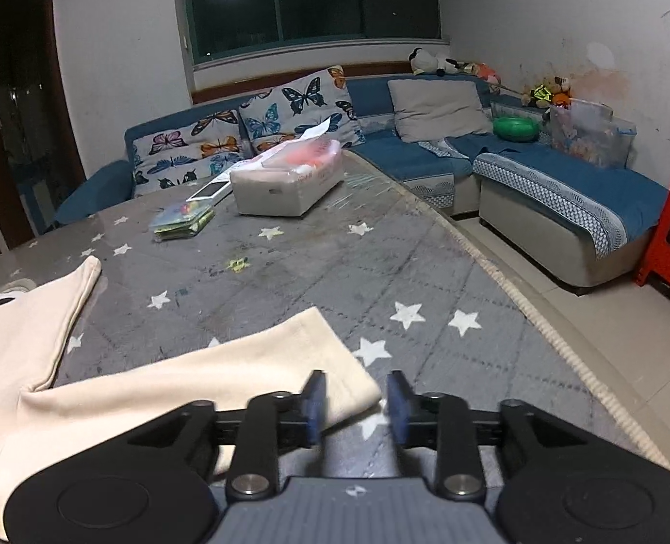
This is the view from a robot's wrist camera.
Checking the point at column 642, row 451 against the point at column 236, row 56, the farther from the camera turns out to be the point at column 236, row 56.
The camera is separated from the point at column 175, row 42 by 1.64 metres.
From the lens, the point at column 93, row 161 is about 1.81 metres away.
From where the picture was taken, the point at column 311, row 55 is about 2.30 metres away.
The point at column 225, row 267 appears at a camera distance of 0.31 metres.
